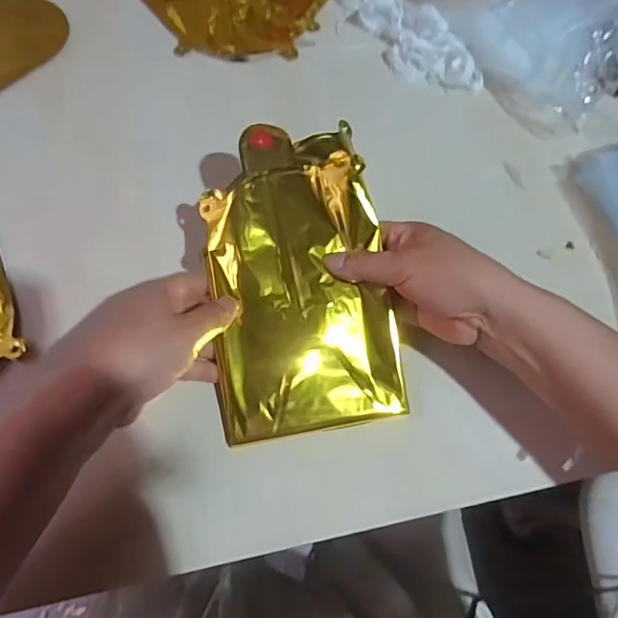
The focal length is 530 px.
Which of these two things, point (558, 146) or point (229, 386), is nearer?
point (229, 386)

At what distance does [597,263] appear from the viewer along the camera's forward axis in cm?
46.1

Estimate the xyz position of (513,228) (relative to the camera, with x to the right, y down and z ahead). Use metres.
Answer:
(0.178, -0.072, 0.480)

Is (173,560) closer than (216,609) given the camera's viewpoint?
Yes

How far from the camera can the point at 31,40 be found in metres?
0.49

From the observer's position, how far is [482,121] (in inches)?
20.05

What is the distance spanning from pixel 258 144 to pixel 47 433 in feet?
0.80

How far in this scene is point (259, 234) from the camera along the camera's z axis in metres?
0.39

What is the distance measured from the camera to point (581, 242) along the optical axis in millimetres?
470

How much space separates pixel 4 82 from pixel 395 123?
0.38 metres

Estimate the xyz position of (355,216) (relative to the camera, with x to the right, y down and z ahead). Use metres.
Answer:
(0.033, -0.068, 0.388)

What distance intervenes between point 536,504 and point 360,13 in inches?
39.66

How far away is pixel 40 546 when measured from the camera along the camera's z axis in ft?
1.00

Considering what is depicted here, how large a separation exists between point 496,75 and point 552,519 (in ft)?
3.06

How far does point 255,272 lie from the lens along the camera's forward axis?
0.38 metres

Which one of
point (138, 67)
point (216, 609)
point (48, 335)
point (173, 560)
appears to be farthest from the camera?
point (138, 67)

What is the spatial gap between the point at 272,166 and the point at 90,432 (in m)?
0.22

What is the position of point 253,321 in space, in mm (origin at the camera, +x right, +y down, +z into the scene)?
(-40, 8, 374)

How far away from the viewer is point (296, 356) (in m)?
0.38

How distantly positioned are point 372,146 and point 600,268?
0.23m

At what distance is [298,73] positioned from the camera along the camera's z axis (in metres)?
0.52

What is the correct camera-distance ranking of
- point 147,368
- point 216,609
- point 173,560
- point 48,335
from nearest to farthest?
point 147,368 → point 173,560 → point 48,335 → point 216,609

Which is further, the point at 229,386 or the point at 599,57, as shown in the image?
the point at 599,57
